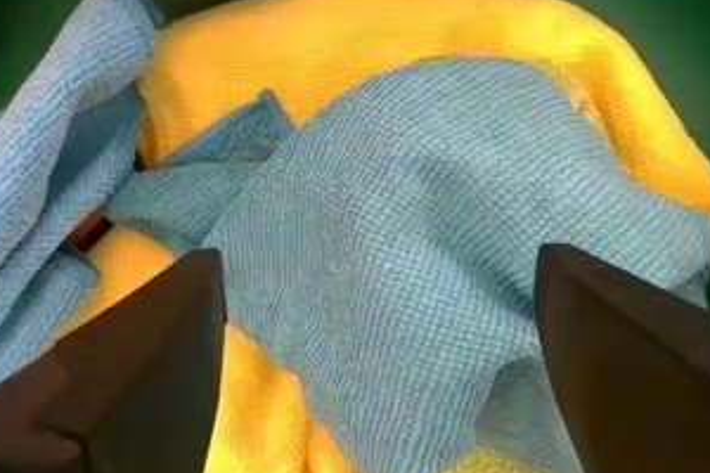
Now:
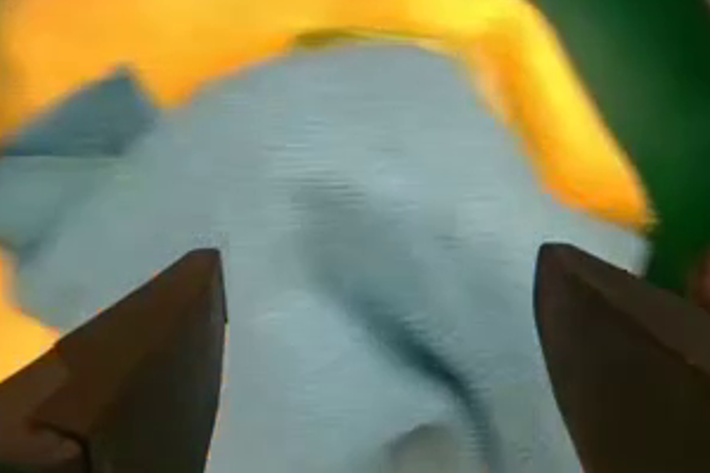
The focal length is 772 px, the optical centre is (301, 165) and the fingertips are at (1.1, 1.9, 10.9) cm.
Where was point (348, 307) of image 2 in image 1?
[460, 267]
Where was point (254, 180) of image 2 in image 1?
[379, 159]
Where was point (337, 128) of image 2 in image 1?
[449, 123]
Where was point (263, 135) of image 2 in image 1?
[386, 125]
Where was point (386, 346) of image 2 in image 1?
[492, 298]
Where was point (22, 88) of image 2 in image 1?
[188, 112]
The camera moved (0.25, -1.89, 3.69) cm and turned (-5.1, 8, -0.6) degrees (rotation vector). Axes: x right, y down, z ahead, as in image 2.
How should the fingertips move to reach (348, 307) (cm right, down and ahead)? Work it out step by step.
Match in image 1: (460, 267)
Lens distortion: small
Corrected for the turn = (460, 267) rotated by (5.1, -8, 0.6) degrees = (349, 197)
Parallax in y = 197 - 307 = -110 px
Pixels from centre = 197 - 165 = 32 px
Depth = (focal length * move down - pixels from centre * move ahead) / parallax = (772 * (-1.89) - 32 * 3.69) / (-110) = (-1459.08 - 118.08) / (-110) = -1577.16 / (-110) = 14.3 cm
Right of the camera = (x - centre x) * depth / focal length = (348 - 301) * 14.3 / 772 = 0.9 cm
Down from the camera = (y - centre y) * depth / focal length = (307 - 165) * 14.3 / 772 = 2.6 cm
From the fingertips = (right, down, depth) - fingertips = (0.9, 2.6, 14.3) - (1.1, 1.9, 10.9) = (-0.2, 0.7, 3.4) cm
Between the fingers? no
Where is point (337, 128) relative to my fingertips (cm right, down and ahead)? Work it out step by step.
Match in image 1: (449, 123)
Lens distortion: small
Corrected for the turn = (449, 123) rotated by (5.1, -8, 0.6) degrees = (341, 56)
Parallax in y = 56 - 128 = -72 px
Pixels from centre = 56 - 165 = -109 px
Depth = (focal length * move down - pixels from centre * move ahead) / parallax = (772 * (-1.89) - (-109) * 3.69) / (-72) = (-1459.08 - (-402.21)) / (-72) = -1056.87 / (-72) = 14.7 cm
Right of the camera = (x - centre x) * depth / focal length = (337 - 301) * 14.7 / 772 = 0.7 cm
Down from the camera = (y - centre y) * depth / focal length = (128 - 165) * 14.7 / 772 = -0.7 cm
From the fingertips = (right, down, depth) - fingertips = (0.7, -0.7, 14.7) - (1.1, 1.9, 10.9) = (-0.4, -2.6, 3.8) cm
Between the fingers? no
